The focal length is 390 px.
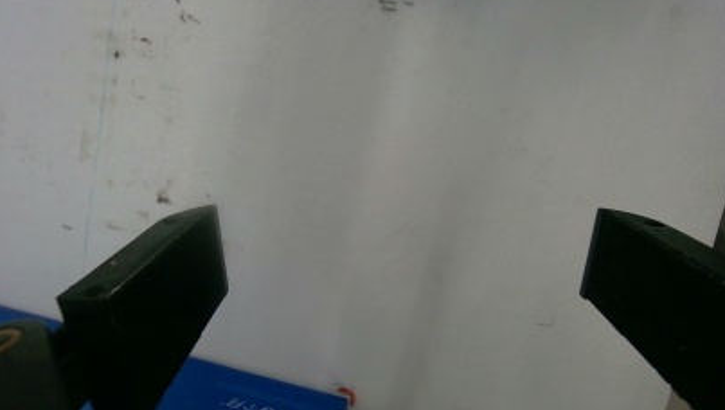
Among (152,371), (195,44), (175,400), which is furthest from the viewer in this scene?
(195,44)

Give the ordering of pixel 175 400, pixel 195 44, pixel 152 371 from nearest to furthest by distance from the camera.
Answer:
pixel 152 371
pixel 175 400
pixel 195 44

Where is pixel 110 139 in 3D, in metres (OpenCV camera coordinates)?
(-0.129, -0.034, 0.199)

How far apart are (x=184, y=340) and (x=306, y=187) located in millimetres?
115

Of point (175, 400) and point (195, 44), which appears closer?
point (175, 400)

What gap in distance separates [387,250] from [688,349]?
131mm

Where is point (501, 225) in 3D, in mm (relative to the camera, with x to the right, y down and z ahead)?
(64, 10, 180)

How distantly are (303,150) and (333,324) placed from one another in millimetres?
86

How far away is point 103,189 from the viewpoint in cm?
20.2

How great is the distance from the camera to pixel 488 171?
7.05 inches

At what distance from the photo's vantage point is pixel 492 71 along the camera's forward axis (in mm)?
176

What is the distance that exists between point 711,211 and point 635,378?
0.082 metres

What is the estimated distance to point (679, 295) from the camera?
6.3cm

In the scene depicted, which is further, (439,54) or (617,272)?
(439,54)

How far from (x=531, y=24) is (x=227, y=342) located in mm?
210

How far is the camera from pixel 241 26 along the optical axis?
0.188 m

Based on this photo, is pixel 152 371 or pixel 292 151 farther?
pixel 292 151

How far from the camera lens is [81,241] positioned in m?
0.205

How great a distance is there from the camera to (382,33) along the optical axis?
0.180 m

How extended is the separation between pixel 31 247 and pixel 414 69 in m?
0.221

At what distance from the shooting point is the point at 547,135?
0.175m

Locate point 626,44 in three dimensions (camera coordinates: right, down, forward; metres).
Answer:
(0.115, -0.070, 0.169)

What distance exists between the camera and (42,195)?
0.676 ft
